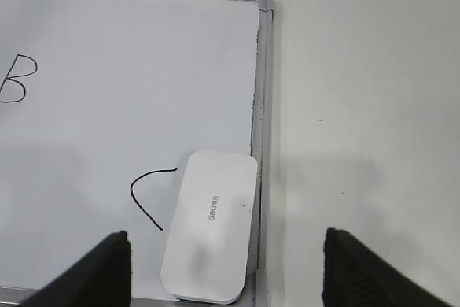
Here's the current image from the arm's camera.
- the eraser distance from viewpoint: 300 millimetres
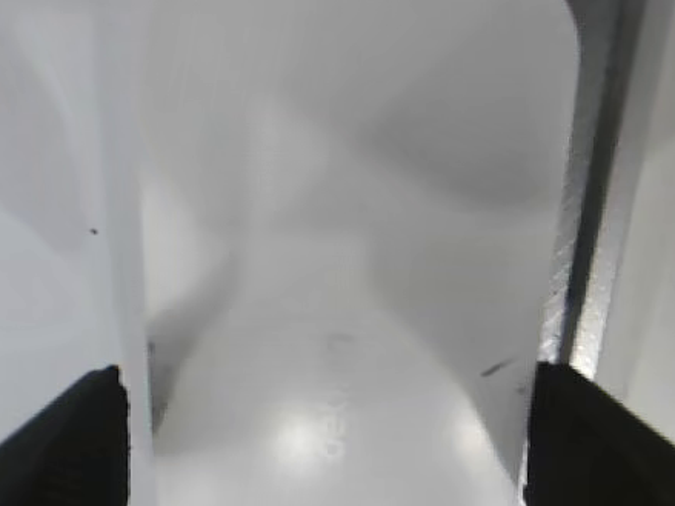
- the eraser @ column 351, row 300 distance from viewpoint: 106 millimetres
